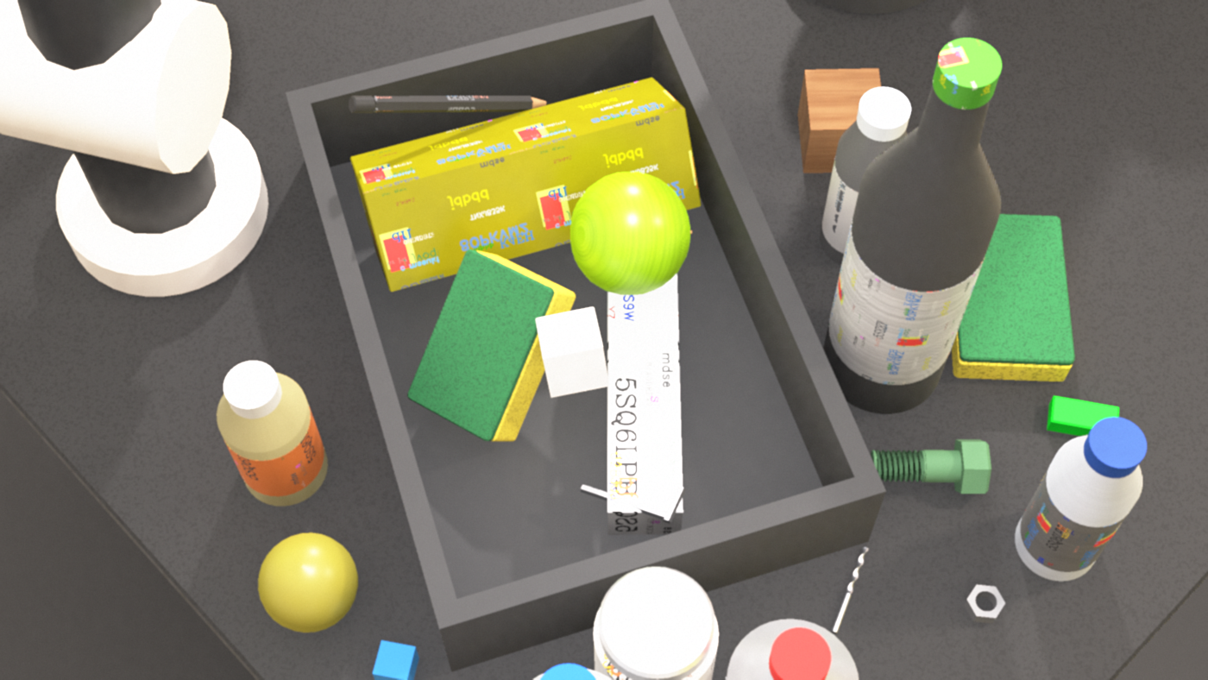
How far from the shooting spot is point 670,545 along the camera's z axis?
2.987 feet

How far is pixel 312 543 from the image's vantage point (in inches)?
36.89

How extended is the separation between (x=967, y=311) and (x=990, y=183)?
7.31 inches

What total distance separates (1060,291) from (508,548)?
1.259 feet

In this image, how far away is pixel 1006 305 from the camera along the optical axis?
3.404 ft

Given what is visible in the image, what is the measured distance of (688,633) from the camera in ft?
2.733

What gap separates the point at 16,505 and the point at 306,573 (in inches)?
35.56

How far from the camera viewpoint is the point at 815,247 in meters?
1.093

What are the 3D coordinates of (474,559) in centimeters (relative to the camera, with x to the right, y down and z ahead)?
(-7.8, 13.1, 98.4)

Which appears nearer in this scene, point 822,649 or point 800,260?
point 822,649

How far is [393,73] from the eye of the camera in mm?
1071

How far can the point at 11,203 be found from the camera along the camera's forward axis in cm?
111.4

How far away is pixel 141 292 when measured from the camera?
106.9 cm

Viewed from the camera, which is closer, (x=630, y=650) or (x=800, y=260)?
(x=630, y=650)

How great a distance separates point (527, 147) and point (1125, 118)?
429 millimetres

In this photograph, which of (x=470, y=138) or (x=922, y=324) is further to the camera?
(x=470, y=138)

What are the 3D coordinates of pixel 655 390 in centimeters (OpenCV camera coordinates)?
(3.1, 3.1, 99.8)
